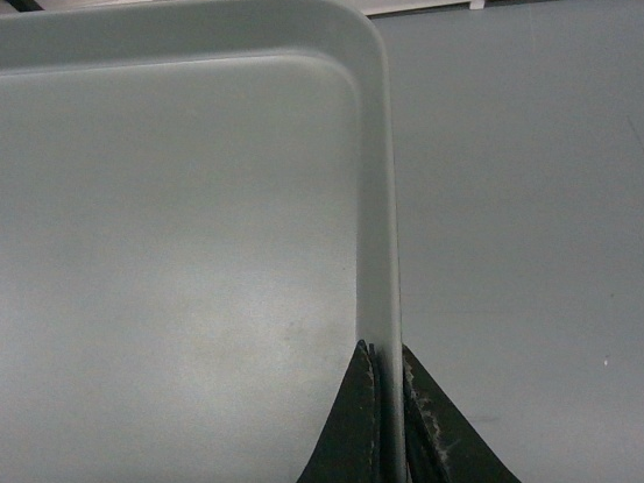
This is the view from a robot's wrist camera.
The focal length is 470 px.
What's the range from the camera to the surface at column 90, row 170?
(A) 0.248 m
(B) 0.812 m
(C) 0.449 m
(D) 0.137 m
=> (D)
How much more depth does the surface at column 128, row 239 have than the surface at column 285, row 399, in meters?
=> 0.023 m
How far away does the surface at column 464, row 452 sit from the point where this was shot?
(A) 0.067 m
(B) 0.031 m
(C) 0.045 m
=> (A)
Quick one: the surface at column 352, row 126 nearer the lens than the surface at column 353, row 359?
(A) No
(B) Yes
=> (A)
